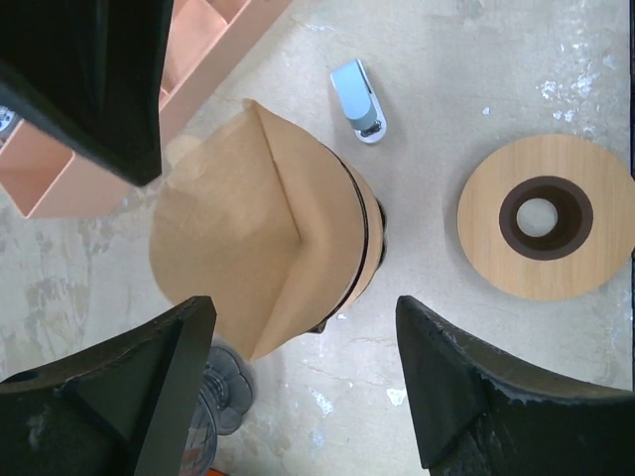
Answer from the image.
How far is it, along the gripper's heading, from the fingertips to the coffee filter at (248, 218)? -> Approximately 7.6 cm.
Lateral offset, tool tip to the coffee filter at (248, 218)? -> That's 3.3 cm to the left.
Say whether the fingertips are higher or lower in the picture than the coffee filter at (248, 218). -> The fingertips are lower in the picture.
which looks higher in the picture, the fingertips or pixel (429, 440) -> In the picture, the fingertips appear higher than pixel (429, 440).
